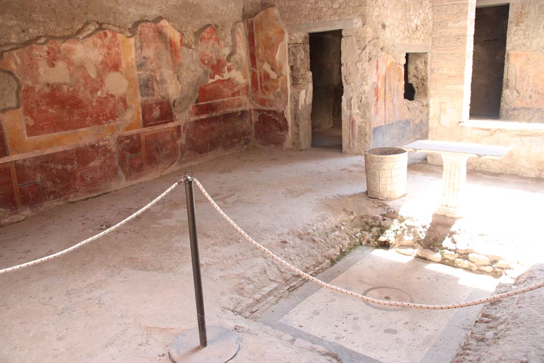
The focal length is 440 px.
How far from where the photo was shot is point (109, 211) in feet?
16.8

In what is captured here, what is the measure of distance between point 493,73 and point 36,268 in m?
10.7

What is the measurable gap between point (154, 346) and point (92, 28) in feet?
14.1

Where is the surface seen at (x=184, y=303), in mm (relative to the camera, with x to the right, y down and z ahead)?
(-627, 872, 3137)

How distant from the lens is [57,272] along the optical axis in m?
3.68

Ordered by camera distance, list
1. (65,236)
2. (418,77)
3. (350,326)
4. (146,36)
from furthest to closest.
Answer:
1. (418,77)
2. (146,36)
3. (65,236)
4. (350,326)

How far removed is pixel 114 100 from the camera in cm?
578

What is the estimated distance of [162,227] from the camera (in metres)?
4.60

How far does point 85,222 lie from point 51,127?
1264 mm

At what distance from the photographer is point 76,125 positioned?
5.41 meters

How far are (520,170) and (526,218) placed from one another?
1.60 m

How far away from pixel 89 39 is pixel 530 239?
5.35 meters

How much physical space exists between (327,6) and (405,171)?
322 centimetres

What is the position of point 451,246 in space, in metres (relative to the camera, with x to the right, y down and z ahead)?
(1.72, 0.62, 4.19)

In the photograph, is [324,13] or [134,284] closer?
[134,284]

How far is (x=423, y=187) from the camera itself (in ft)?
18.1

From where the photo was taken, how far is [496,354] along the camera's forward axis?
7.69ft

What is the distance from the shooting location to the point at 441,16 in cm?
578

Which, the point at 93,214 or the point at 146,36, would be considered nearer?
the point at 93,214

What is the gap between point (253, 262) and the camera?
3846mm

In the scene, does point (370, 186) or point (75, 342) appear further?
point (370, 186)

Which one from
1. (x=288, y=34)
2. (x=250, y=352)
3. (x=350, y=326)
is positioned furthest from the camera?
(x=288, y=34)

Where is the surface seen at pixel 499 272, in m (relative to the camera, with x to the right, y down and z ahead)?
(2.00, 0.80, 3.84)
